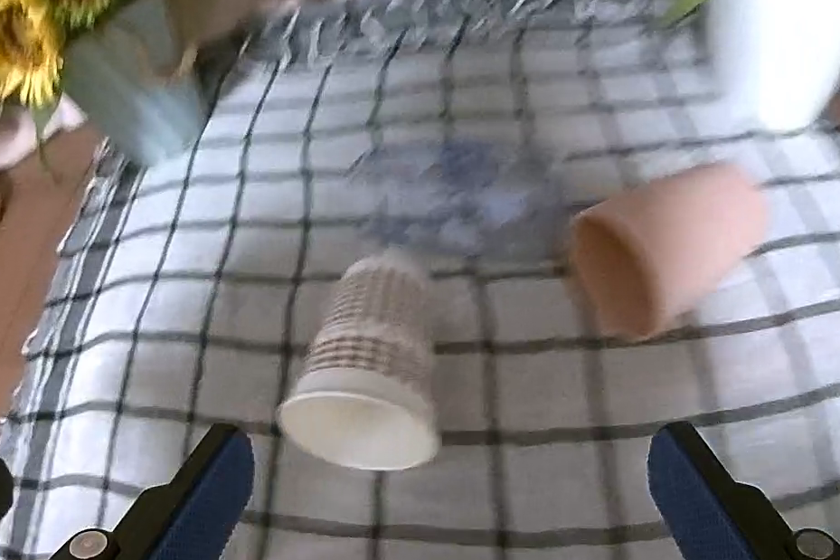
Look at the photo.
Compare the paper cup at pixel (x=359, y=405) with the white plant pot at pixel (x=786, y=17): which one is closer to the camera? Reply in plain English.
The paper cup, by the look of it.
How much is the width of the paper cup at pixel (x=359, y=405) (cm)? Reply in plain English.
Best guess: 5.9 cm.
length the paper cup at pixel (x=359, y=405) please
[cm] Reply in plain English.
It comes to about 10.2 cm.
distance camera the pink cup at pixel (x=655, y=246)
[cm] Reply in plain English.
24.7 cm from the camera.
